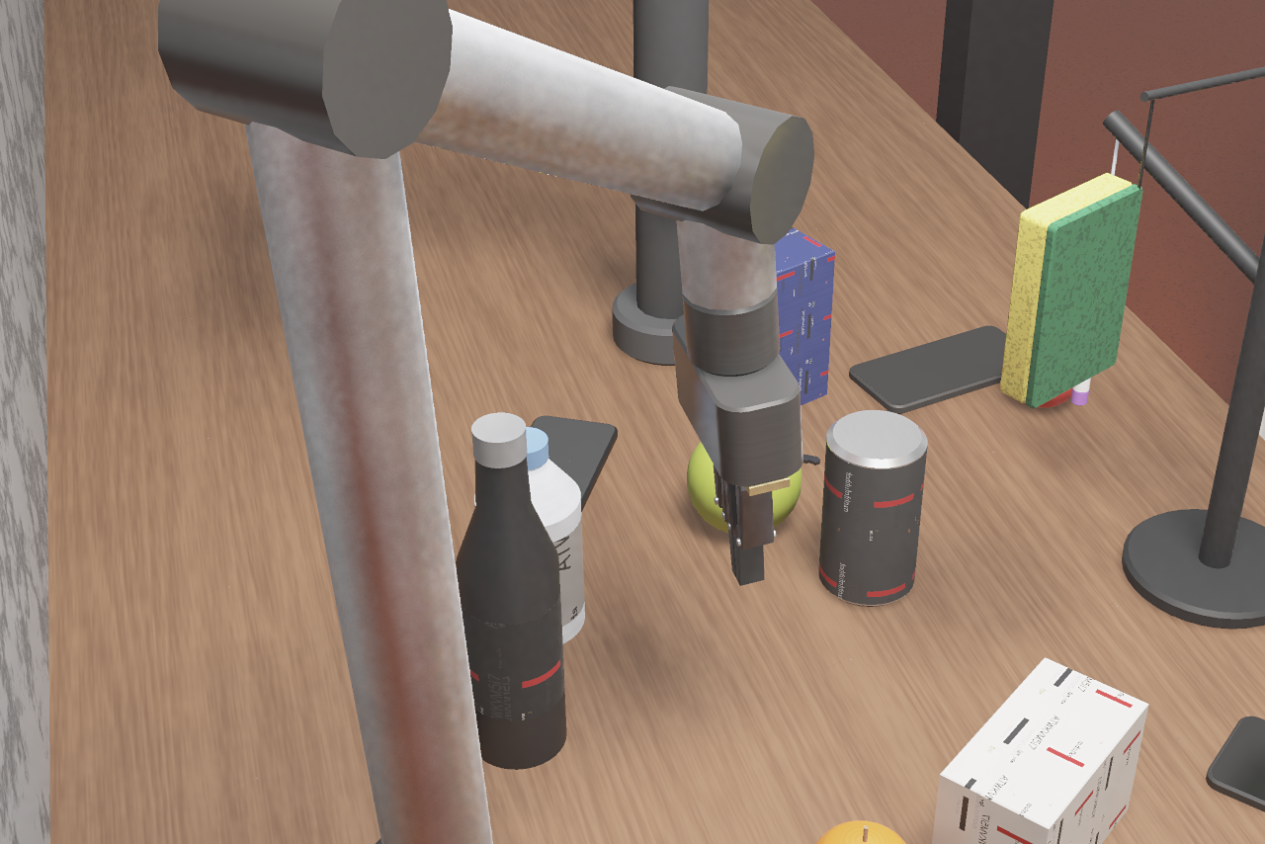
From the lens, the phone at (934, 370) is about 144.6 cm away.
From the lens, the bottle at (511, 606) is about 101.4 cm away.
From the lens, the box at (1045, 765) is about 96.4 cm away.
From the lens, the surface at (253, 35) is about 55.5 cm away.
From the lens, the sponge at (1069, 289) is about 96.1 cm away.
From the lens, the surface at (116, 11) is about 217.5 cm away.
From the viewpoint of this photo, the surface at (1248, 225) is 346.1 cm away.
